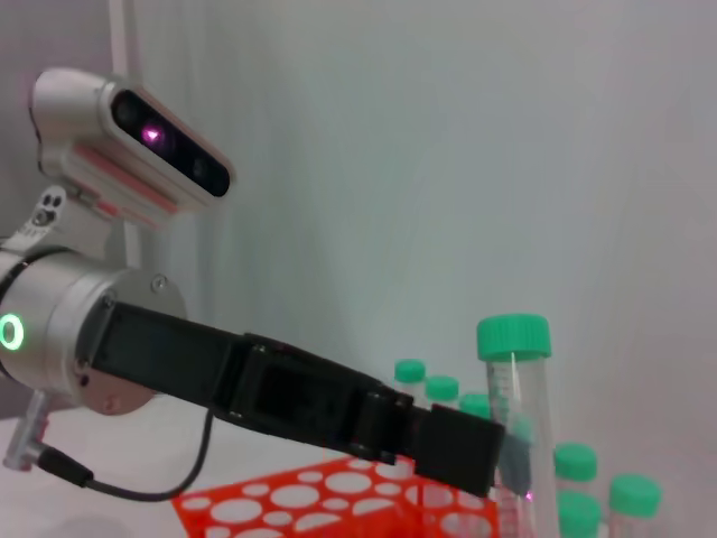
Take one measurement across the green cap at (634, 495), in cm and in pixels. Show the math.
Physical size ≈ 1.9 cm
Opposite edges: (631, 515), (639, 476)
Apparent size = √((639 − 631)² + (515 − 476)²) = 40 px
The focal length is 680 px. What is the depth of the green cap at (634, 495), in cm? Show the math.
Depth = focal length × physical size ÷ apparent size = 680 × 1.9 ÷ 40 = 32.3 cm
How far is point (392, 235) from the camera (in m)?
0.716
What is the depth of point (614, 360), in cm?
49.7
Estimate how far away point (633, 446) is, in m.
0.490
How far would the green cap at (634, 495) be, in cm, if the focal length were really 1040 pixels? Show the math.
Depth = focal length × physical size ÷ apparent size = 1040 × 1.9 ÷ 40 = 49.4 cm
